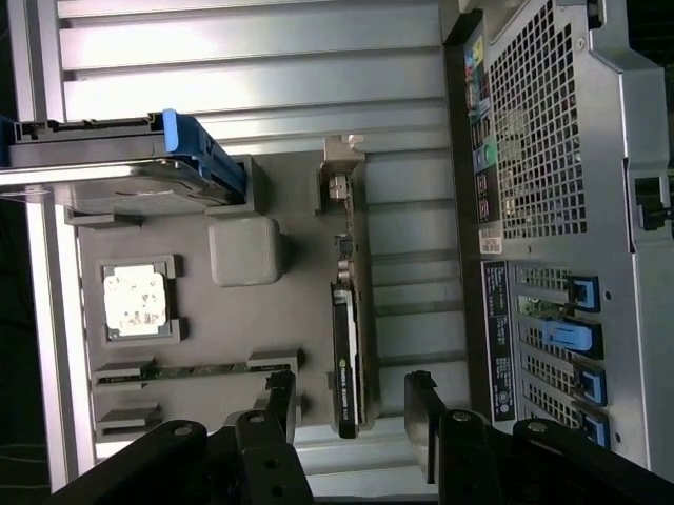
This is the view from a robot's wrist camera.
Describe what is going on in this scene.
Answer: A black gripper is held over a ribbed metal surface where a grey holder keeps several computer parts in place. A metal computer case with blue latches stands beside it.
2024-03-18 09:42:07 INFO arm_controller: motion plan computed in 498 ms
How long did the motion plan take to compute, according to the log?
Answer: The motion plan took 498 ms to compute.
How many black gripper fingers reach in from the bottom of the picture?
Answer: Two
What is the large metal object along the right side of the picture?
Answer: A computer case
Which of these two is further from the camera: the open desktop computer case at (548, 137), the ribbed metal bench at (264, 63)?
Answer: the ribbed metal bench
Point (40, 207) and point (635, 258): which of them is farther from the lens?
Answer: point (40, 207)
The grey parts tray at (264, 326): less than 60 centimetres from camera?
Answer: yes
